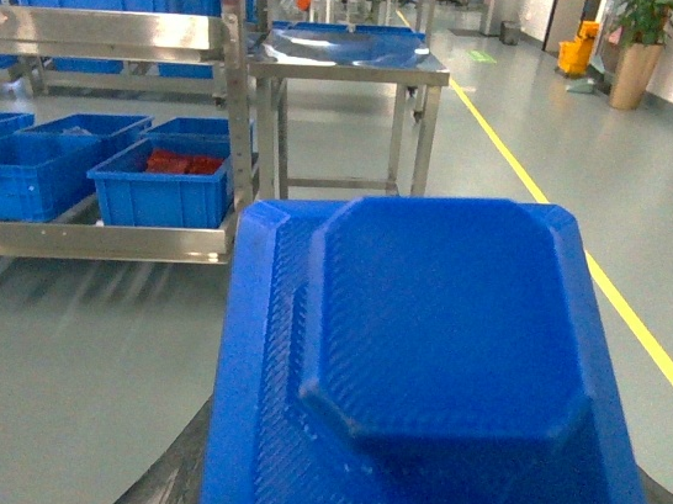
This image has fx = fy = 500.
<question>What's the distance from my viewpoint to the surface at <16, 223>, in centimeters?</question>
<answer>Roughly 137 centimeters</answer>
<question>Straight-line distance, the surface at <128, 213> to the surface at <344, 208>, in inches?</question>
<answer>Roughly 57 inches</answer>
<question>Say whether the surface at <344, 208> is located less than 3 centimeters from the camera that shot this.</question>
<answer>No</answer>
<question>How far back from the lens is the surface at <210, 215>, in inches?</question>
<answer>Roughly 55 inches</answer>
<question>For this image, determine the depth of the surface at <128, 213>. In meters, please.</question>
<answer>Roughly 1.39 meters</answer>
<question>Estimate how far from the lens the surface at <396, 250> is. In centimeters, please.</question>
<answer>Roughly 7 centimeters</answer>
